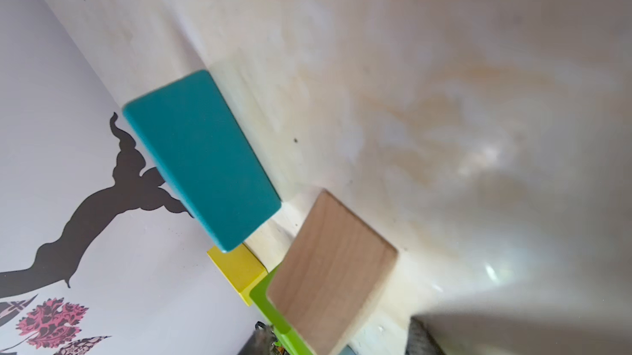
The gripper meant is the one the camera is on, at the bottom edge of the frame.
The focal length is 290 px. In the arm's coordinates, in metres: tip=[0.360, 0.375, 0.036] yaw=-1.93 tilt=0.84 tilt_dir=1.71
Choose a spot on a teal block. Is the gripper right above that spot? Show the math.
Teal block: pixel (185, 124)
Spot straight below the gripper: (380, 298)
Error right in the image ≈ -0.073 m
Error up in the image ≈ 0.044 m
Image right, in the arm's axes = (cos(yaw), sin(yaw)) = (cos(-1.93), sin(-1.93)) = (-0.352, -0.936)
Image up, in the arm's axes = (-sin(yaw), cos(yaw)) = (0.936, -0.352)
Move = error right × image right + error up × image up = -0.073 × (-0.352, -0.936) + 0.044 × (0.936, -0.352) = (0.067, 0.053) m
Target = tip + move = (0.360, 0.375) + (0.067, 0.053) = (0.427, 0.428) m
Length of the move = √(0.067² + 0.053²) = 0.085 m
Lined up (within 0.02 m)? 0.085 ≥ 0.02, so no
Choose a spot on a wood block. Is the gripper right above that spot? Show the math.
Wood block: pixel (339, 262)
Spot straight below the gripper: (380, 298)
Error right in the image ≈ -0.011 m
Error up in the image ≈ 0.026 m
Image right, in the arm's axes = (cos(yaw), sin(yaw)) = (cos(-1.93), sin(-1.93)) = (-0.352, -0.936)
Image up, in the arm's axes = (-sin(yaw), cos(yaw)) = (0.936, -0.352)
Move = error right × image right + error up × image up = -0.011 × (-0.352, -0.936) + 0.026 × (0.936, -0.352) = (0.028, 0.001) m
Target = tip + move = (0.360, 0.375) + (0.028, 0.001) = (0.388, 0.376) m
Length of the move = √(0.028² + 0.001²) = 0.028 m
Lined up (within 0.02 m)? 0.028 ≥ 0.02, so no
